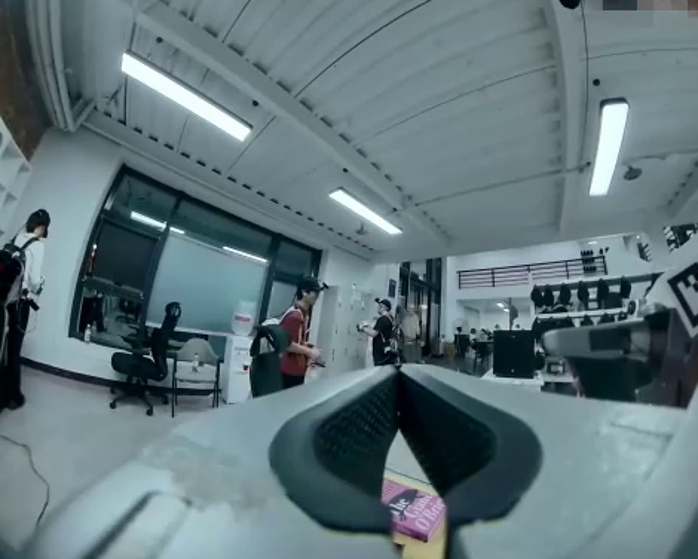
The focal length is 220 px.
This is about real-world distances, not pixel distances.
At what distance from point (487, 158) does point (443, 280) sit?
11.147 feet

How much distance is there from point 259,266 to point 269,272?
19.6cm

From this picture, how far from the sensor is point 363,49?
3.379 ft

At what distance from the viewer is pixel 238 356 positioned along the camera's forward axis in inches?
108.42

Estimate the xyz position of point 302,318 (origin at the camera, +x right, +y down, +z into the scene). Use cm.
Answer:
(-39.4, 33.2, 190.8)

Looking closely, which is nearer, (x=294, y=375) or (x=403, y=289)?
(x=294, y=375)

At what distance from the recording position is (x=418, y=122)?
60.60 inches

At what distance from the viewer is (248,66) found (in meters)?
1.21

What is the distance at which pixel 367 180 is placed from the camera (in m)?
2.20

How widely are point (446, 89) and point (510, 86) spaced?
476 mm

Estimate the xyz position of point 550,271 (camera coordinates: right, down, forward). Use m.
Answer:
(4.659, -0.065, 3.984)

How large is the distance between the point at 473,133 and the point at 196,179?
330.5cm

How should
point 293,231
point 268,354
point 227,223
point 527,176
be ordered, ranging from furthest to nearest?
point 293,231 > point 227,223 > point 527,176 > point 268,354

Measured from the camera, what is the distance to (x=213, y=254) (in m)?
3.17

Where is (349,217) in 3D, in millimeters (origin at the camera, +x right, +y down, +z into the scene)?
(-3, -999, 3573)

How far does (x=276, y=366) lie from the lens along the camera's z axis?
1.28 metres

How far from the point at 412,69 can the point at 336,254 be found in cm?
344.9

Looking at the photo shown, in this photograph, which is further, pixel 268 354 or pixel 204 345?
pixel 204 345

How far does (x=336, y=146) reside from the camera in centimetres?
184.8

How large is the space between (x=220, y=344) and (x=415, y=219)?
344.2cm

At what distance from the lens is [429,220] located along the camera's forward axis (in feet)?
10.22

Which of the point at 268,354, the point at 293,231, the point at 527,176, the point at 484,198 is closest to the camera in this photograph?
the point at 268,354

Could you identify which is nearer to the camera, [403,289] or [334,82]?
[334,82]
